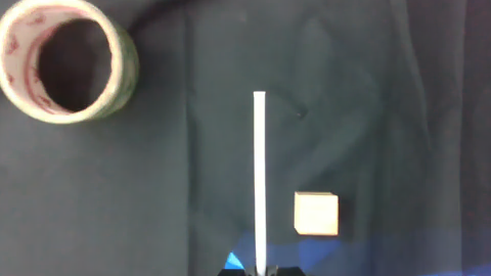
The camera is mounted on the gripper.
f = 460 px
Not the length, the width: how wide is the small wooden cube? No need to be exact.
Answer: 0.03 m
